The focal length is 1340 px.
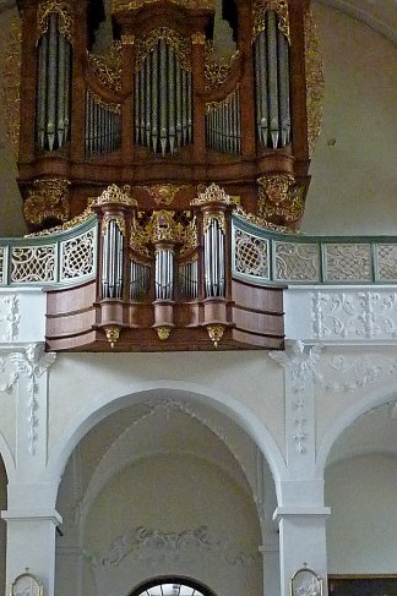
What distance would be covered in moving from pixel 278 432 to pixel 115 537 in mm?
5818

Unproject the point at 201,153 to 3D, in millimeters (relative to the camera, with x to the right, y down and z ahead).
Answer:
(39, -1868, 17307)

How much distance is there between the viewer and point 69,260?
617 inches

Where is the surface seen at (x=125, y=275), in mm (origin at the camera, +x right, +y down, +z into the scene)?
(-827, -250, 15160)

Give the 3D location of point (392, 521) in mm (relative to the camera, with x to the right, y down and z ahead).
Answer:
(2935, 3392, 20361)

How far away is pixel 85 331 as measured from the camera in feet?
49.9

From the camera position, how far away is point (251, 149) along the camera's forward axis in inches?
680

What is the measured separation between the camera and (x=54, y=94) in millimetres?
17648

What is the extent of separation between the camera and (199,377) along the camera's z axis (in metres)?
15.6

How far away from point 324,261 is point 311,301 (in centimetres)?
53

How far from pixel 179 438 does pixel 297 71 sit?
6.01m

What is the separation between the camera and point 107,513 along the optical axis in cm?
2056

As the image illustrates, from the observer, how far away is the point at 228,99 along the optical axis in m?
17.7

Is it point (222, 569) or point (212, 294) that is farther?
point (222, 569)

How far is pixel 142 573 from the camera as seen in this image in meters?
20.4

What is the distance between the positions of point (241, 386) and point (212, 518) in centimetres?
554

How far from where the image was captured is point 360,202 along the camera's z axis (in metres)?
20.0

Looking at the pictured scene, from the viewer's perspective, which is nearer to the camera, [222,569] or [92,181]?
[92,181]

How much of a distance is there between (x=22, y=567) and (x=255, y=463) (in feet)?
18.0

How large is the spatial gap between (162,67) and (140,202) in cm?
208
